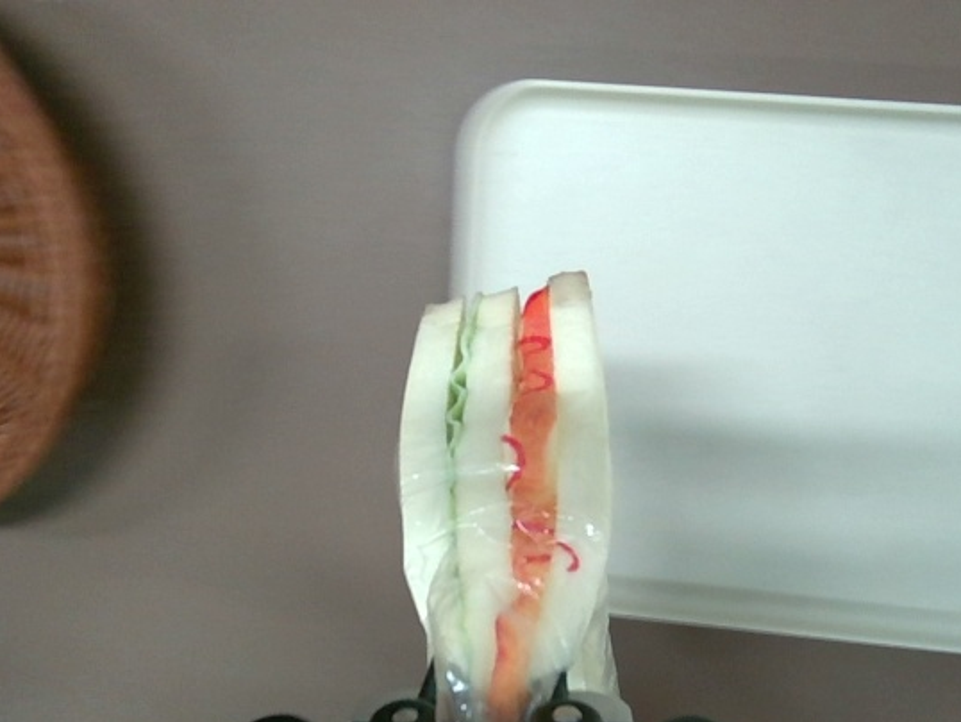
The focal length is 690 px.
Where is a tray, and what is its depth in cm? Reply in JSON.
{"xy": [861, 299], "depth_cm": 33.6}
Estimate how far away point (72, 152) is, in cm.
35.2
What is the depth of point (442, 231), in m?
0.349
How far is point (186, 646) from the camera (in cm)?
41.4
